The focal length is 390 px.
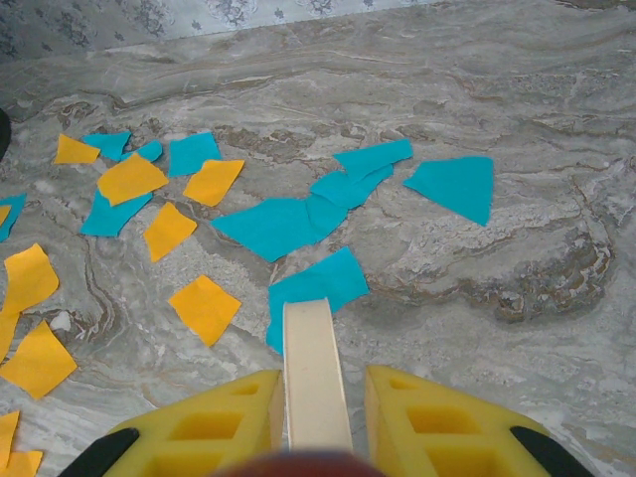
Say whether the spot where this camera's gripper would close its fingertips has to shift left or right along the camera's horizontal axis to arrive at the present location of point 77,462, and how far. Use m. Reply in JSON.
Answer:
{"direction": "left", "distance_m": 0.037}

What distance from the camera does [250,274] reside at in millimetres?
328

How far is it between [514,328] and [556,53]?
0.31 m

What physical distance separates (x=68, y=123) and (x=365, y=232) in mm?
408

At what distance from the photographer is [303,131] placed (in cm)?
40.6

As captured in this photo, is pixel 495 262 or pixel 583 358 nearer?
pixel 583 358

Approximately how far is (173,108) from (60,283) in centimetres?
23.2

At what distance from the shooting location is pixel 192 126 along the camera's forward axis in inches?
17.24

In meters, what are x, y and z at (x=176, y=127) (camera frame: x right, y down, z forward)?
(-0.164, -0.127, 0.442)

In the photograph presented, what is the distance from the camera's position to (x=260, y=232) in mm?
349

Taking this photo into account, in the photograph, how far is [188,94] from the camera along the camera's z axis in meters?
0.47

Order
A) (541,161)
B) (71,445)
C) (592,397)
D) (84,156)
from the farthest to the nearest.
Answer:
(84,156), (541,161), (71,445), (592,397)

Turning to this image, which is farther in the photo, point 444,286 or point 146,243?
point 146,243

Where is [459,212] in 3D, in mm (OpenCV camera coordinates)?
(118, -23, 326)

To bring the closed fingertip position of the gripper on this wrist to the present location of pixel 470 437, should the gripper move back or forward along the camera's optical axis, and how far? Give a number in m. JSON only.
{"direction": "back", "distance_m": 0.034}

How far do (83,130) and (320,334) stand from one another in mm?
451

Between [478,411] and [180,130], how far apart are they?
1.452 feet

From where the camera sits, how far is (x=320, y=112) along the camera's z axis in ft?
1.36

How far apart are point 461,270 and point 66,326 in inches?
13.16

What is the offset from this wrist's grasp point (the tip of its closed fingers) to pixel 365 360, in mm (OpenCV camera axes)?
(32, 52, 184)

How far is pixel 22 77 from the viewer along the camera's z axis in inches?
21.87

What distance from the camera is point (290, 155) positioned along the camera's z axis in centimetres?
39.1

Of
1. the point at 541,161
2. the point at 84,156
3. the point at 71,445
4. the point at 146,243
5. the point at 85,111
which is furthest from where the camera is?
the point at 85,111

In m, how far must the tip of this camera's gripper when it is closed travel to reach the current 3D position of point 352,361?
0.19

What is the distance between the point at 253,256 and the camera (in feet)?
1.11

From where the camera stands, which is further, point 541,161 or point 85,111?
point 85,111

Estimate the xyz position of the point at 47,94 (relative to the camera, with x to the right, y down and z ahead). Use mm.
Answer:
(-369, -195, 521)
